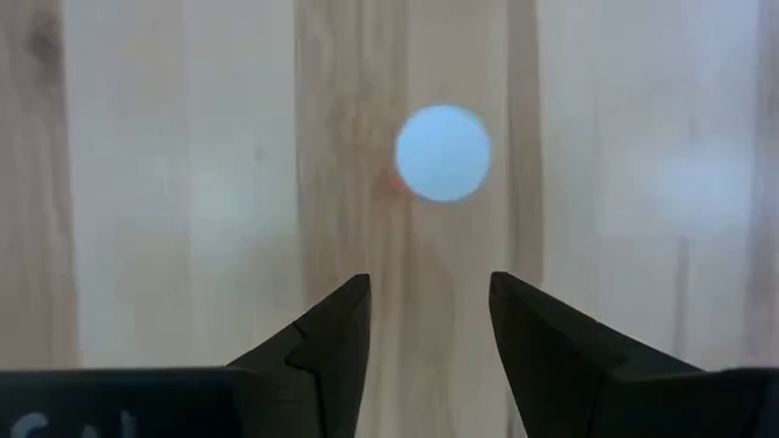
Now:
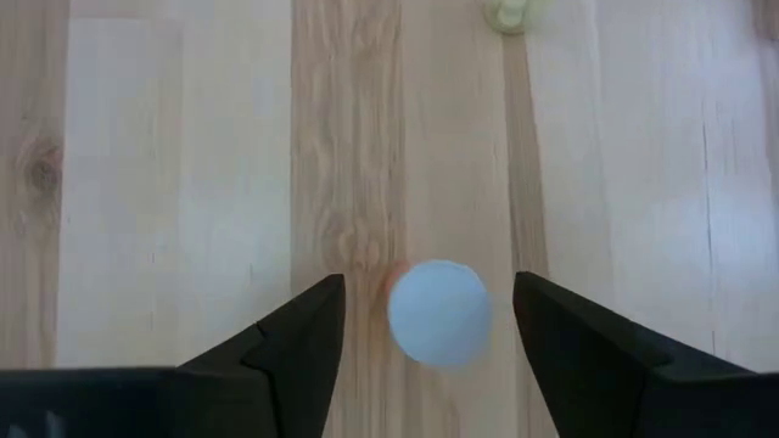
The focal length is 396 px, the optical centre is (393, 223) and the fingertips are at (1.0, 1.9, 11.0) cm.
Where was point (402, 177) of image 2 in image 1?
[404, 68]
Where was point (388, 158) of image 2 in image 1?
[391, 48]
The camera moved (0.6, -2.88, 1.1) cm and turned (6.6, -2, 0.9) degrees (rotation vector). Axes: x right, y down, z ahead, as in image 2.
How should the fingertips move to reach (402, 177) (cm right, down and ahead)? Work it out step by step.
In image 1: (404, 68)
Lens distortion: small
With the camera's turn undone = (404, 68) rotated by (-6.6, 2, -0.9) degrees = (415, 118)
Shift in y = 118 − 177 = -59 px
Pixels from centre = 118 − 223 = -105 px
Depth = (focal length × move down − pixels from centre × move ahead) ÷ shift = (396 × (-2.88) − (-105) × 1.1) ÷ (-59) = (-1140.48 − (-115.5)) ÷ (-59) = -1024.98 ÷ (-59) = 17.4 cm
Right of the camera = (x − centre x) × depth ÷ focal length = (402 − 393) × 17.4 ÷ 396 = 0.4 cm
Down from the camera = (y − centre y) × depth ÷ focal length = (177 − 223) × 17.4 ÷ 396 = -2.0 cm
From the fingertips = (right, down, depth) − fingertips = (0.4, -2.0, 17.4) − (1.0, 1.9, 11.0) = (-0.6, -3.9, 6.4) cm
Between the fingers? no
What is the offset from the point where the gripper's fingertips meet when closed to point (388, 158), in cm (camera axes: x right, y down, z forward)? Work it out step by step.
In image 1: (391, 48)
Lens distortion: small
With the camera's turn undone = (391, 48) rotated by (-6.6, 2, -0.9) degrees = (402, 100)
Shift in y = 100 − 158 = -58 px
Pixels from centre = 100 − 223 = -123 px
Depth = (focal length × move down − pixels from centre × move ahead) ÷ shift = (396 × (-2.88) − (-123) × 1.1) ÷ (-58) = (-1140.48 − (-135.3)) ÷ (-58) = -1005.18 ÷ (-58) = 17.3 cm
Right of the camera = (x − centre x) × depth ÷ focal length = (388 − 393) × 17.3 ÷ 396 = -0.2 cm
Down from the camera = (y − centre y) × depth ÷ focal length = (158 − 223) × 17.3 ÷ 396 = -2.8 cm
From the fingertips = (right, down, depth) − fingertips = (-0.2, -2.8, 17.3) − (1.0, 1.9, 11.0) = (-1.2, -4.7, 6.3) cm
Between the fingers? no
